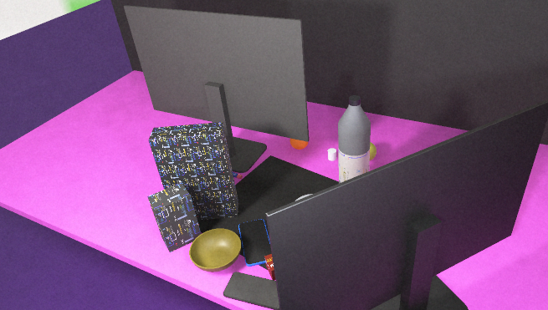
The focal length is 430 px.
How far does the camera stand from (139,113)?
71.34 inches

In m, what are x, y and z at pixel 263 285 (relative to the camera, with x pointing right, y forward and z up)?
(-0.024, 1.043, -0.313)

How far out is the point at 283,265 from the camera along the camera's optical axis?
2.274 feet

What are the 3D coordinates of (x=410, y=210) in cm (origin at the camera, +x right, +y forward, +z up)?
(24.5, 77.2, -9.9)

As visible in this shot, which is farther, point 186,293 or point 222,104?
point 186,293

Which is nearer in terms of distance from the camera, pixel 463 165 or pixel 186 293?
pixel 463 165

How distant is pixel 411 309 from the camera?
914mm

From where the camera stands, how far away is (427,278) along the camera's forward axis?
0.877m

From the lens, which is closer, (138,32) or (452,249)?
(452,249)

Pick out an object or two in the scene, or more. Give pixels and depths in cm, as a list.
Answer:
- monitor [398,233]: 79.4 cm
- box [175,216]: 111.7 cm
- bottle [353,141]: 115.0 cm

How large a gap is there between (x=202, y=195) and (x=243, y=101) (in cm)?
32.6

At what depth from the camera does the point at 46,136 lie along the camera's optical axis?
1.729 m

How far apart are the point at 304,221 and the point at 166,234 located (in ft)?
1.901

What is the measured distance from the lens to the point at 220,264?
43.82 inches

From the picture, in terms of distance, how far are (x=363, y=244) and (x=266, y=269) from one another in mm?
395

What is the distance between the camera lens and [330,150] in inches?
55.73

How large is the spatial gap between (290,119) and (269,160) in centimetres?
22.0

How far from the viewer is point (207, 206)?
122.7cm
